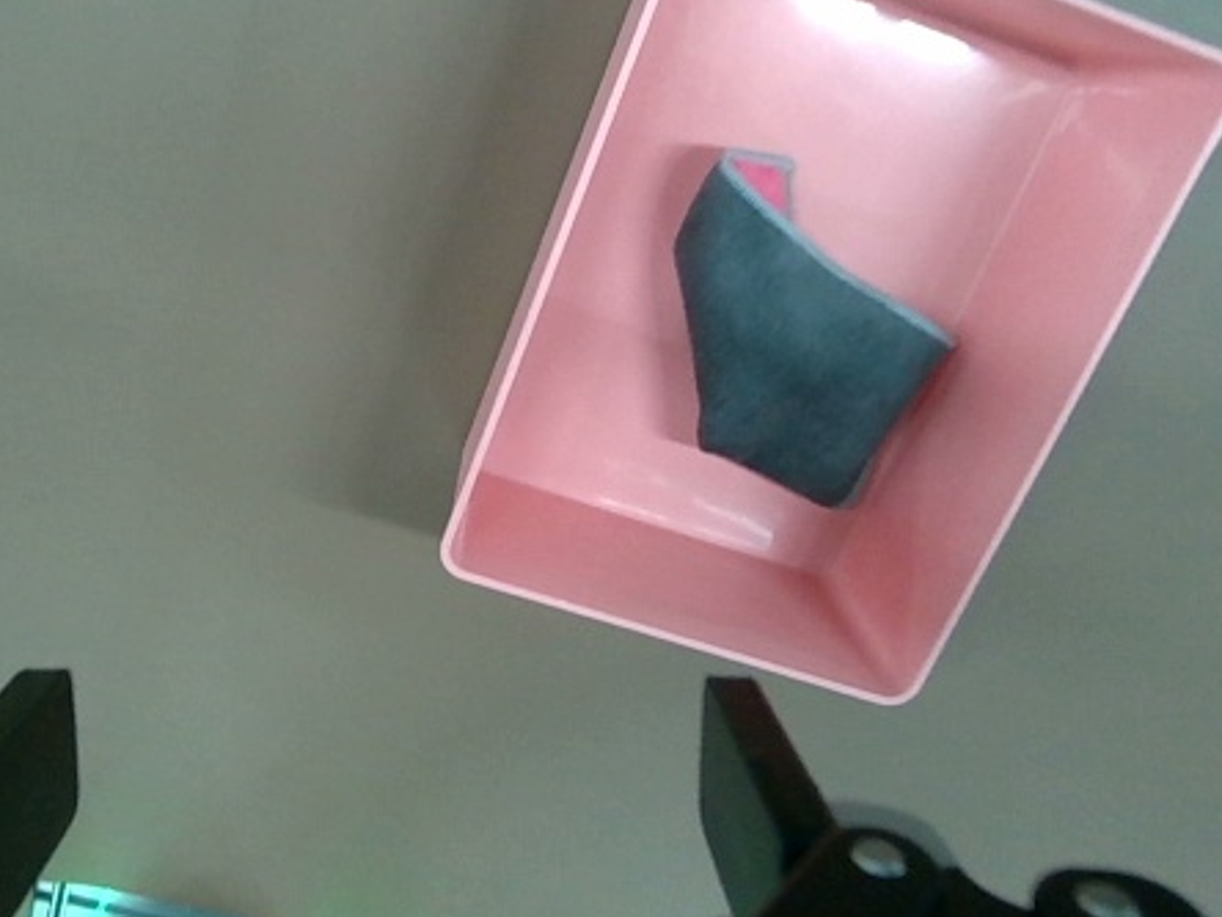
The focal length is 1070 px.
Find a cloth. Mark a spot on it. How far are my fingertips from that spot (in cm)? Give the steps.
Where the fingertips would meet: pixel (399, 700), depth ≈ 16.4 cm
Cloth: pixel (794, 331), depth ≈ 53.8 cm
Ahead = object depth − fingertip depth = 53.8 − 16.4 = 37.4 cm
Right of the fingertips ≈ 17.5 cm
Down from the fingertips ≈ -5.0 cm
Straight-line distance = √(ahead² + right² + down²) = √(37.4² + 17.5² + (-5.0)²) = 41.6 cm
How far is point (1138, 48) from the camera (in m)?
0.453
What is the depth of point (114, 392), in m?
0.562
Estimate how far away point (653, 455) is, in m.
0.579
